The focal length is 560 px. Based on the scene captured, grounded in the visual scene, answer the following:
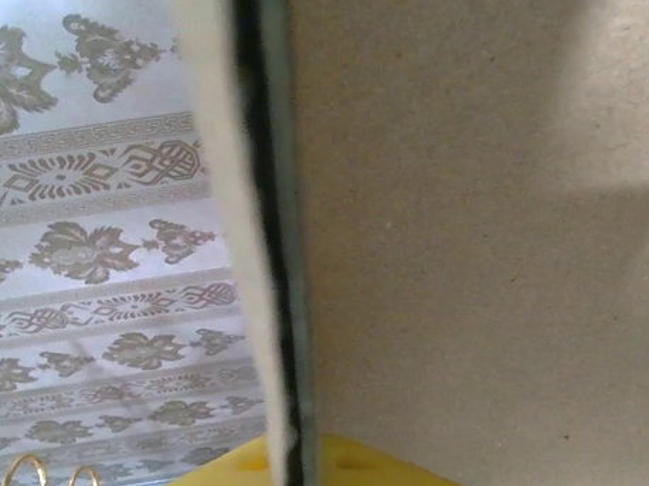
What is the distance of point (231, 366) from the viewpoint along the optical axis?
1.725ft

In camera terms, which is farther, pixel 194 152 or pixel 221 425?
pixel 221 425

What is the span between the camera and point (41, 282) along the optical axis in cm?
38.8

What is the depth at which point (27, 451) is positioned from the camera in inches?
23.92

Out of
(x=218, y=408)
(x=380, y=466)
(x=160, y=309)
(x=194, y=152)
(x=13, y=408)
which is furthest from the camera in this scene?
(x=218, y=408)

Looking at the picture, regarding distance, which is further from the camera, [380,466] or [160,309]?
[160,309]

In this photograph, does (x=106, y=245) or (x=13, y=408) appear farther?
(x=13, y=408)

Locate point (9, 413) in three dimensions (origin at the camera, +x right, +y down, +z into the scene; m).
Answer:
(-0.315, 0.170, 0.530)

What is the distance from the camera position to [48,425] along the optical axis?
1.857 feet

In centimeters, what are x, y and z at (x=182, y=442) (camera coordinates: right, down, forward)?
(-17.2, 24.2, 65.5)

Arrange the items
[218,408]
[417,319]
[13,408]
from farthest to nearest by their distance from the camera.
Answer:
[218,408]
[13,408]
[417,319]

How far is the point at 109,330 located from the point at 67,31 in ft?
0.875

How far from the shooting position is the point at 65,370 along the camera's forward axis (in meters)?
0.486

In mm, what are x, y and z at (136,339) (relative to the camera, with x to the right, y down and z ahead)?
(-161, 82, 464)

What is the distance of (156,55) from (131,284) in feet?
0.631

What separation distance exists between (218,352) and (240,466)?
1.440 feet

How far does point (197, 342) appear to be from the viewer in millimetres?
484

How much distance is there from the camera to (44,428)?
1.872ft

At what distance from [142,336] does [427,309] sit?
0.399 meters

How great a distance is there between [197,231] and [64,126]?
111mm

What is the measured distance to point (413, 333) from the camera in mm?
112

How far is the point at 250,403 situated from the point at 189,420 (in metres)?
0.075

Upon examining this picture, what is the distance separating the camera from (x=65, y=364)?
479 mm
